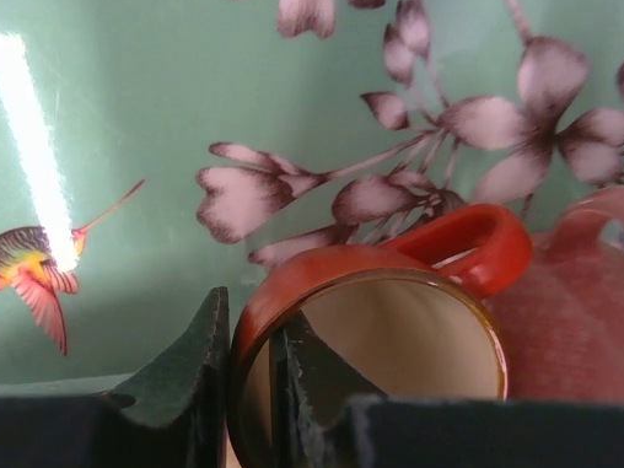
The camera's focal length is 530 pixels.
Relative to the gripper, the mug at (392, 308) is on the right.
